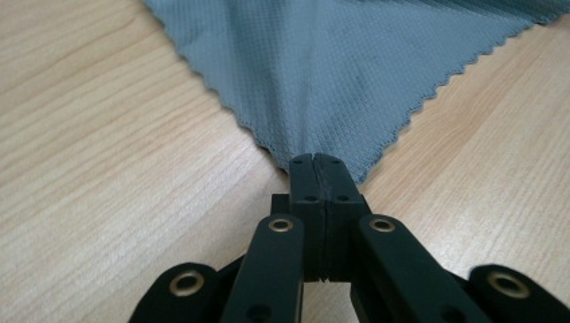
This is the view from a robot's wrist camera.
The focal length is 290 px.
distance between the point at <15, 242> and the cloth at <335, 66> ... 15.2 centimeters
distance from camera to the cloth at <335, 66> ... 14.7 centimeters
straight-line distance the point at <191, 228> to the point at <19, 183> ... 7.3 centimeters
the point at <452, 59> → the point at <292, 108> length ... 10.7 centimeters
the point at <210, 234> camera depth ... 11.2 centimeters
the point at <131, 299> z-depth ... 10.1 centimeters
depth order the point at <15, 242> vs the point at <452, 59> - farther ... the point at <452, 59>
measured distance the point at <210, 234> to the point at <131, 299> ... 3.4 centimeters
